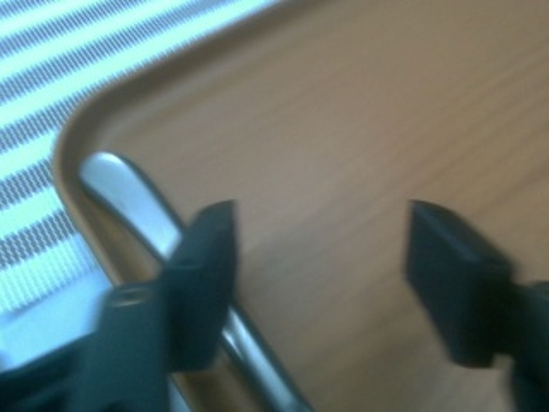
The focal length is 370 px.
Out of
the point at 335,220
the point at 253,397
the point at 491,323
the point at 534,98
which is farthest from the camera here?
the point at 534,98

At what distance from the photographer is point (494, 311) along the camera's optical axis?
0.07m

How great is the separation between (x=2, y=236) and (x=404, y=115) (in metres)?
0.16

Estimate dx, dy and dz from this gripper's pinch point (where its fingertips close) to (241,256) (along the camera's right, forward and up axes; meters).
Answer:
(-0.025, 0.015, -0.010)

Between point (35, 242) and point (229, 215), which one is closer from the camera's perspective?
point (229, 215)

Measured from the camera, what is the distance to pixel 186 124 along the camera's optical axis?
0.484ft

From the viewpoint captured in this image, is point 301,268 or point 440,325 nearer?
point 440,325

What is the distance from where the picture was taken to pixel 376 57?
0.545ft

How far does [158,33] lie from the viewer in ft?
0.56

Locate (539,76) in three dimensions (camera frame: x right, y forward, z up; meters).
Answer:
(0.123, 0.167, 0.060)

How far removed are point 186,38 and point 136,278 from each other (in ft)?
0.36

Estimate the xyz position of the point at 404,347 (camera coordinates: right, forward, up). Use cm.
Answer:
(4.2, 11.9, -4.6)

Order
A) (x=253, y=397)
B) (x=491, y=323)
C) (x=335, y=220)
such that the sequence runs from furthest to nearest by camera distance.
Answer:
(x=335, y=220) > (x=253, y=397) > (x=491, y=323)

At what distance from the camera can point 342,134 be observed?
14.9 centimetres

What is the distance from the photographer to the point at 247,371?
113 mm

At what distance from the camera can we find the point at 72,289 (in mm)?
124

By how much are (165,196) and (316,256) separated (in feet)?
0.19

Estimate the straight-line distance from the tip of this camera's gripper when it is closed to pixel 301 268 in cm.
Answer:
2.1

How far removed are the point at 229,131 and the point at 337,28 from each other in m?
0.07

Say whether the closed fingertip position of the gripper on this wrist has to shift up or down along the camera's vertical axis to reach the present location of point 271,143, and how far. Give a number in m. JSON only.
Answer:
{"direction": "up", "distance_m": 0.032}

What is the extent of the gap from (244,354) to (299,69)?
11.6cm

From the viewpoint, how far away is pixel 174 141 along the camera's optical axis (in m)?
0.14

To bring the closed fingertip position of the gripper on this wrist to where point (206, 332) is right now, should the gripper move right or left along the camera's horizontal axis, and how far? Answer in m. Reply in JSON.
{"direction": "left", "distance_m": 0.026}

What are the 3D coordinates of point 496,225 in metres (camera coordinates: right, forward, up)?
(0.084, 0.137, -0.007)

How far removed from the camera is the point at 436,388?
0.12 metres

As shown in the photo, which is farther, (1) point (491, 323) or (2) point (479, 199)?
(2) point (479, 199)

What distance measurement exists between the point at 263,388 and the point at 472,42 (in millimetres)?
176
